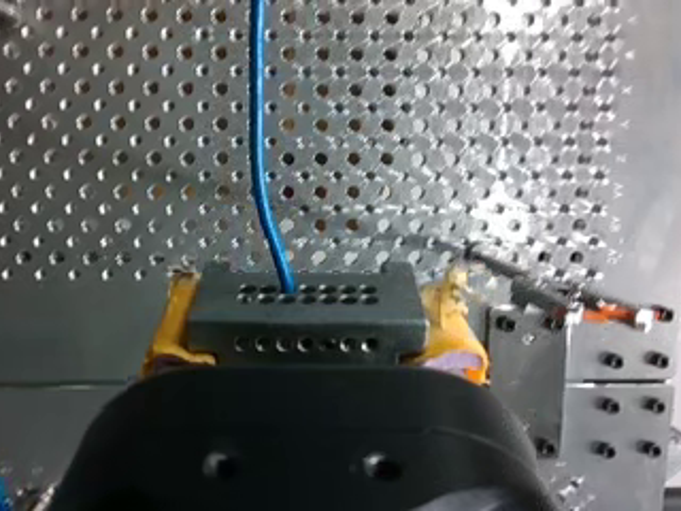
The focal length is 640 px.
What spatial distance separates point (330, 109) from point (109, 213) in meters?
0.148

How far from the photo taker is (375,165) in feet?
1.278

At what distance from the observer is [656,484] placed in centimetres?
43.2

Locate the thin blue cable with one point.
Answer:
[260,160]

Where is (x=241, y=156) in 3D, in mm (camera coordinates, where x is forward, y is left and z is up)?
(382, 60, 60)

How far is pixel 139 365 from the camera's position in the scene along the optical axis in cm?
39.5

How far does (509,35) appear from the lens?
0.386 metres

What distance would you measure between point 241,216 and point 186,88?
0.270ft

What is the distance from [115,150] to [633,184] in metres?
0.315

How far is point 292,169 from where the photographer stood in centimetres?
38.6

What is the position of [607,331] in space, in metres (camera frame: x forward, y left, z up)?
(0.415, -0.169, -0.048)

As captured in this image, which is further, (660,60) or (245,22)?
(660,60)

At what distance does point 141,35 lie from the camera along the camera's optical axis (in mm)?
368

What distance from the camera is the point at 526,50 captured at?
0.388 metres

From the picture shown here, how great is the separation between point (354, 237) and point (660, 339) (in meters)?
0.206

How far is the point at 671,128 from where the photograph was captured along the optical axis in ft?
1.317
